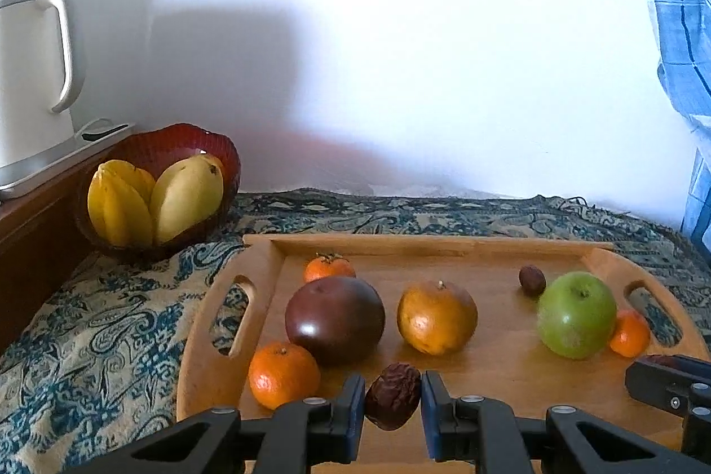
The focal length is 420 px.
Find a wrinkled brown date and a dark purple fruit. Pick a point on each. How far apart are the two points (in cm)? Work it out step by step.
Wrinkled brown date: pixel (392, 398), depth ≈ 13.8 cm
Dark purple fruit: pixel (335, 314), depth ≈ 25.5 cm
Gap in the image plane ≈ 4.0 cm
Depth gap = 25.5 − 13.8 = 11.7 cm
Distance = √(gap in the image plane² + depth gap²) = √(4.0² + 11.7²) = 12.4 cm
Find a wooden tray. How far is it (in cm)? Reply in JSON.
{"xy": [504, 363], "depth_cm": 28.2}
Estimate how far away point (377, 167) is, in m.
0.658
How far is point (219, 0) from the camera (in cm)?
50.3
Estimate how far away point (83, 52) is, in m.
0.354
